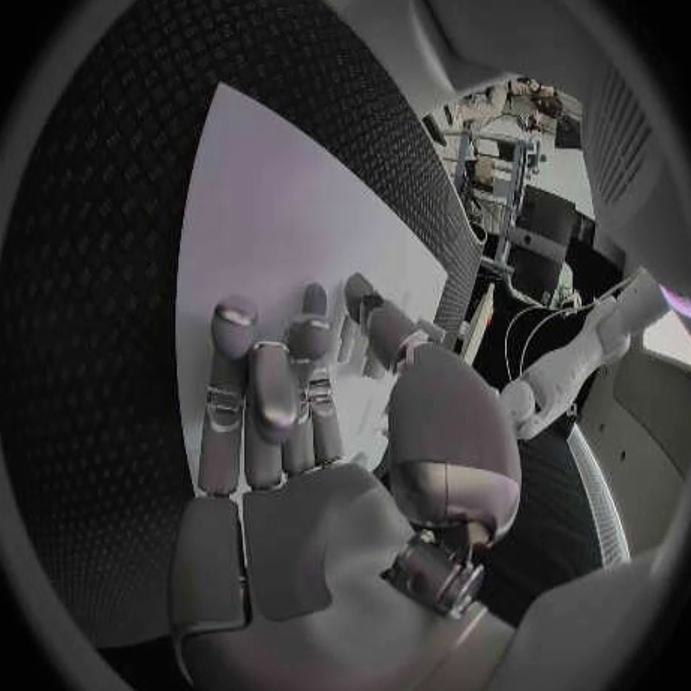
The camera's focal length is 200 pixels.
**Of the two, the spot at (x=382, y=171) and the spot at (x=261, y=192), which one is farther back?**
The spot at (x=382, y=171) is the farther one.

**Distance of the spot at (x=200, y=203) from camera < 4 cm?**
no

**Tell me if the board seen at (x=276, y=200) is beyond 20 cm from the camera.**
no

